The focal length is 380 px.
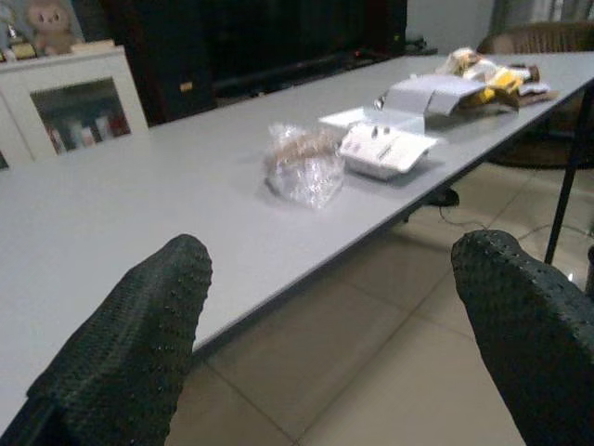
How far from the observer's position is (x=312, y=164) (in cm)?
47.1

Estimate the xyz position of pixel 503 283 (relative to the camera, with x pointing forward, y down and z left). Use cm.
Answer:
(8.0, 1.3, -4.3)

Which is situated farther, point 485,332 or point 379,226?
point 379,226

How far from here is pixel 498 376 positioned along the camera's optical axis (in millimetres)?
80

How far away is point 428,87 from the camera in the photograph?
0.596 metres

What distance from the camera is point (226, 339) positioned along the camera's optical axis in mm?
276

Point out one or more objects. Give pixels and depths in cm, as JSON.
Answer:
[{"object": "plastic bag", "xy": [303, 164], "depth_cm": 47.1}]

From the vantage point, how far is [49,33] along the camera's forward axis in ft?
4.155

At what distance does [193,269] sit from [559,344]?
0.075 metres

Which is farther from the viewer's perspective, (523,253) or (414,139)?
(414,139)

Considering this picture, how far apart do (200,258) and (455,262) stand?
68 millimetres

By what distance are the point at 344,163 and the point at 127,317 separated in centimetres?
43.6

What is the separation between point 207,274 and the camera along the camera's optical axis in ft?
0.326

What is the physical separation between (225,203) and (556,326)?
420 millimetres

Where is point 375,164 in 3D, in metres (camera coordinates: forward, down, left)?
(0.445, -0.067, -0.088)

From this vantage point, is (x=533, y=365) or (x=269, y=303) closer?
(x=533, y=365)

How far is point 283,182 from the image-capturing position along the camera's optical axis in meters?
0.459

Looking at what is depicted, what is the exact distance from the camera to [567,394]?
6.1 cm
